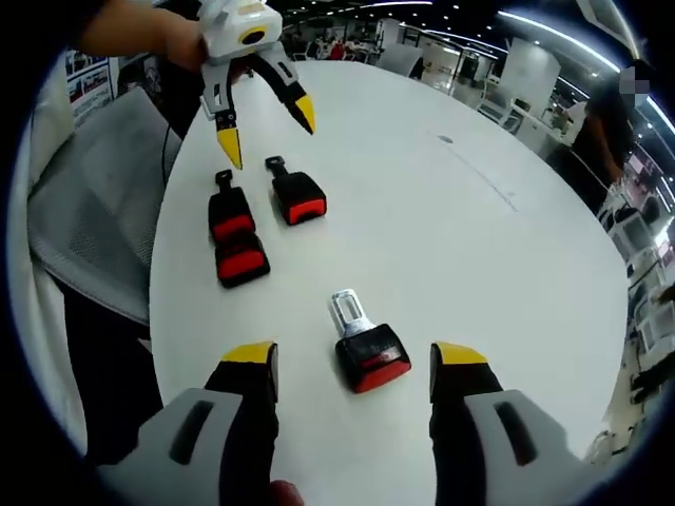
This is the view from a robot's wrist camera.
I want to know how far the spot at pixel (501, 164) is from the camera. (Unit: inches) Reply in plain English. Depth: 19.5 inches.
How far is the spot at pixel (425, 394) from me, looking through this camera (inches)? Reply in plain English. The depth is 6.4 inches.
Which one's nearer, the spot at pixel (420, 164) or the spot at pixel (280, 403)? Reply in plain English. the spot at pixel (280, 403)
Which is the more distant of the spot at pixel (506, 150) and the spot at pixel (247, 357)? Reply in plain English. The spot at pixel (506, 150) is the farther one.
